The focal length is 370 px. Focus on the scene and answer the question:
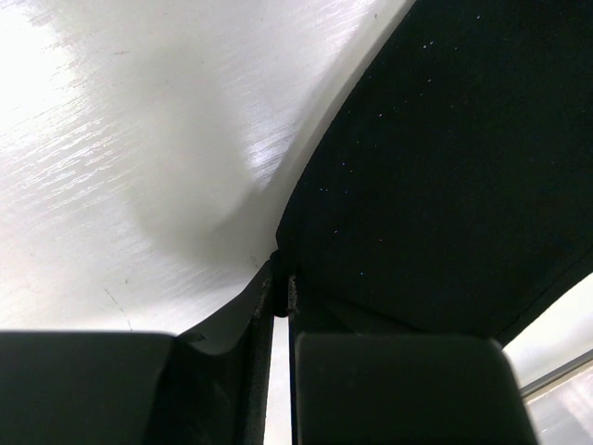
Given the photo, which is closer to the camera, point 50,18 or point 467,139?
point 50,18

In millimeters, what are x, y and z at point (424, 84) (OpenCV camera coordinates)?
(41, -45, 116)

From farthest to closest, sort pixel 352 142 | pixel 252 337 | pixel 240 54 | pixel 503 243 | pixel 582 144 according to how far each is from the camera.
pixel 503 243 > pixel 582 144 > pixel 352 142 > pixel 240 54 > pixel 252 337

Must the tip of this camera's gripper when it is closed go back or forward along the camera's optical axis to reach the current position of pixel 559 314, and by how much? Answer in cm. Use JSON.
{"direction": "forward", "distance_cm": 11.9}

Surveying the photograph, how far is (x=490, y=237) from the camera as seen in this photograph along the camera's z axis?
166 mm

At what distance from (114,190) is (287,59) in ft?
0.214

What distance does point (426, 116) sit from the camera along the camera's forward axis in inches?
4.82

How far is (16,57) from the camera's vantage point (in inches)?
3.38

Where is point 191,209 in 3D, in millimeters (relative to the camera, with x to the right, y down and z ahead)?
(-36, -5, 123)

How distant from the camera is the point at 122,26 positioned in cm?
8.9

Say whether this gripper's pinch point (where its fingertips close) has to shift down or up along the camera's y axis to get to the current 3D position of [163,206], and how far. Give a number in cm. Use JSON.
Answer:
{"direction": "up", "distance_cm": 2.3}

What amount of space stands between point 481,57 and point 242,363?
0.116 meters

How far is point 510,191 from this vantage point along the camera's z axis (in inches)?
6.01

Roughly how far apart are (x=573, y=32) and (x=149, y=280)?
169mm

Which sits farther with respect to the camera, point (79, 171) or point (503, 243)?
point (503, 243)

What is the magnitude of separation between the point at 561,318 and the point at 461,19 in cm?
26.1

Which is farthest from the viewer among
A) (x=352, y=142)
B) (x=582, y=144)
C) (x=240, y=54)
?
(x=582, y=144)

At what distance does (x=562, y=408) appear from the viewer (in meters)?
0.402

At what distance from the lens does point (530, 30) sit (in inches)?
4.51

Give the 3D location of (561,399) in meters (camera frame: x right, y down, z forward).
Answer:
(0.277, 0.181, 0.377)

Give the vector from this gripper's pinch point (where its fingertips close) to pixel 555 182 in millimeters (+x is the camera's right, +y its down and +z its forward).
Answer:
(119, -36, 7)

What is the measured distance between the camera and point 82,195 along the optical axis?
10.9cm

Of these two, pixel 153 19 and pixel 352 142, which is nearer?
pixel 153 19

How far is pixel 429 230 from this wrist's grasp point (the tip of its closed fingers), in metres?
0.064

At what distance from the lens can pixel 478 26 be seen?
0.110 metres

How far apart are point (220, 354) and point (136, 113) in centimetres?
8.0

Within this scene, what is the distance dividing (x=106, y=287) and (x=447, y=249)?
0.461 feet
